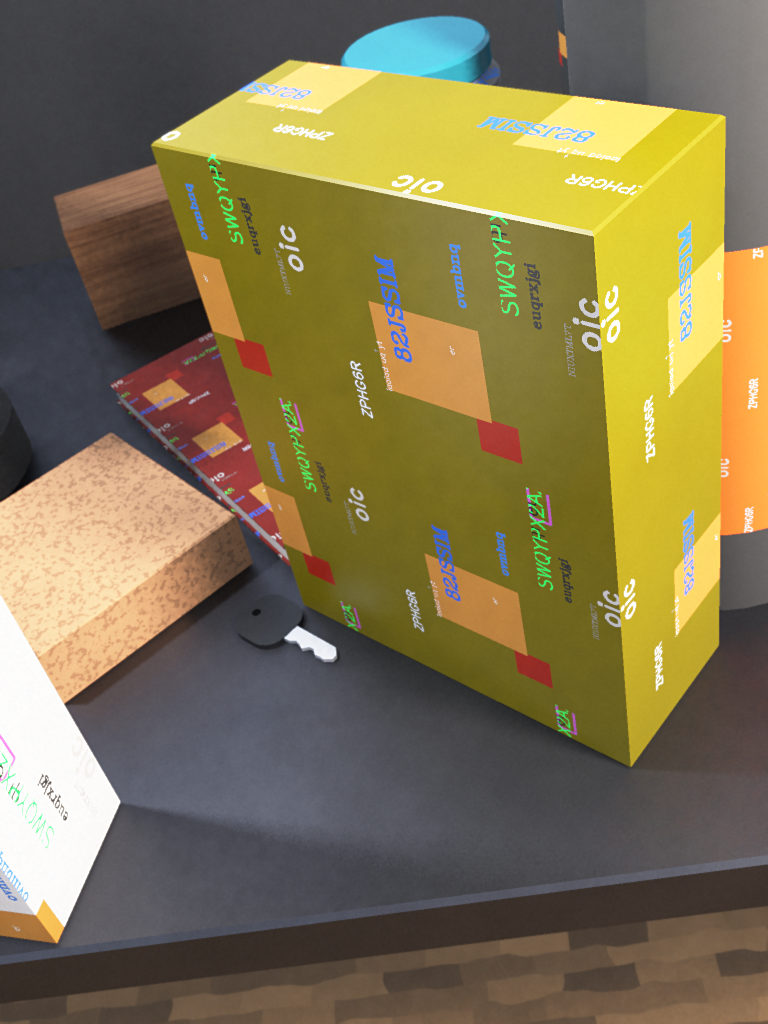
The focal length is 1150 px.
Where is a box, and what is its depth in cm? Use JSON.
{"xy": [478, 372], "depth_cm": 31.6}
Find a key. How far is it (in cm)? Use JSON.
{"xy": [280, 627], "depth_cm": 47.1}
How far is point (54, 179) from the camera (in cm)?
108.8
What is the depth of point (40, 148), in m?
1.067
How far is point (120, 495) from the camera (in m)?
0.513
